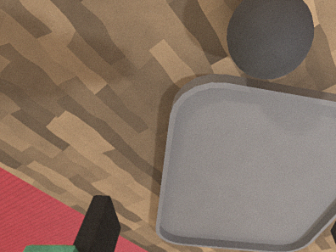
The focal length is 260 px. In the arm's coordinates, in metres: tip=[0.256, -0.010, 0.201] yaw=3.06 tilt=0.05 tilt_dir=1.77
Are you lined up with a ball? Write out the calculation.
Ball: at (270, 33)
Spot straight below the gripper: (216, 61)
Gap right in the image ≈ 0.028 m
Gap up in the image ≈ 0.043 m
Image right, in the arm's axes = (cos(yaw), sin(yaw)) = (cos(3.06), sin(3.06)) = (-0.997, 0.082)
Image up, in the arm's axes = (-sin(yaw), cos(yaw)) = (-0.082, -0.997)
Move = gap right × image right + gap up × image up = 0.028 × (-0.997, 0.082) + 0.043 × (-0.082, -0.997) = (-0.031, -0.041) m
Target = tip + move = (0.256, -0.010) + (-0.031, -0.041) = (0.225, -0.051) m
Distance to move = √((-0.031)² + (-0.041)²) = 0.051 m
Lined up (within 0.02 m)? 0.051 ≥ 0.02, so no
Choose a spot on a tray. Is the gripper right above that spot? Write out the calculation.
Tray: at (267, 162)
Spot straight below the gripper: (216, 61)
Gap right in the image ≈ 0.063 m
Gap up in the image ≈ -0.119 m
Image right, in the arm's axes = (cos(yaw), sin(yaw)) = (cos(3.06), sin(3.06)) = (-0.997, 0.082)
Image up, in the arm's axes = (-sin(yaw), cos(yaw)) = (-0.082, -0.997)
Move = gap right × image right + gap up × image up = 0.063 × (-0.997, 0.082) + (-0.119) × (-0.082, -0.997) = (-0.053, 0.124) m
Target = tip + move = (0.256, -0.010) + (-0.053, 0.124) = (0.203, 0.114) m
Distance to move = √((-0.053)² + 0.124²) = 0.135 m
Lined up (within 0.02 m)? 0.135 ≥ 0.02, so no
